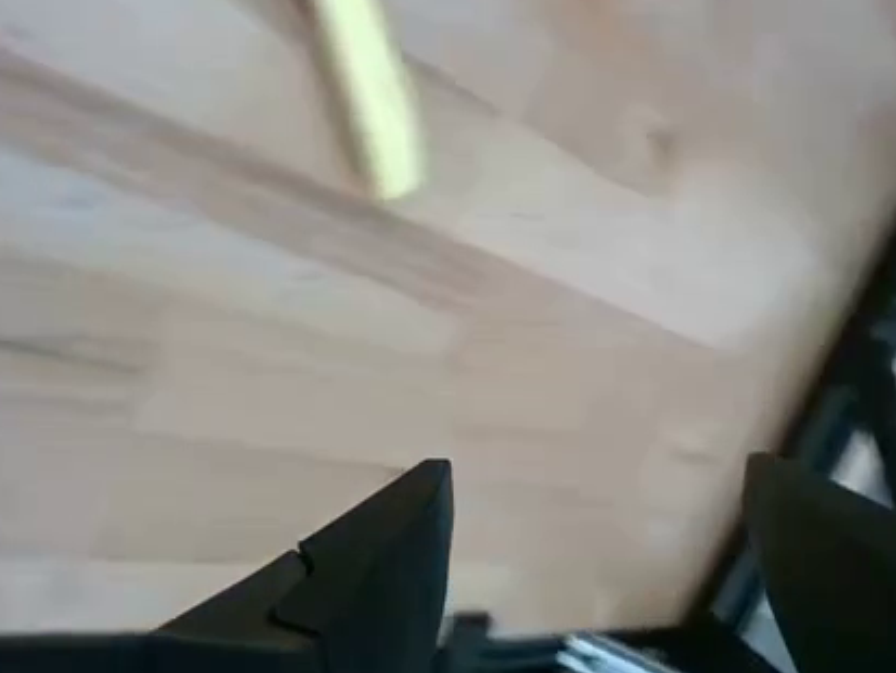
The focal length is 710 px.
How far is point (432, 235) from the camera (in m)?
0.244
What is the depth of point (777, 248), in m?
0.368
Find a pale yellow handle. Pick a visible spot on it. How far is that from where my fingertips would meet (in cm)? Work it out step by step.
Where the fingertips would meet: pixel (593, 480), depth ≈ 11.0 cm
Pale yellow handle: pixel (361, 53), depth ≈ 19.7 cm
Forward = object depth − fingertip depth = 19.7 − 11.0 = 8.7 cm
Right of the fingertips ≈ -5.7 cm
Down from the fingertips ≈ -10.5 cm
Distance = √(forward² + right² + down²) = √(8.7² + (-5.7)² + (-10.5)²) = 14.8 cm
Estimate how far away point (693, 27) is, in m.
0.276
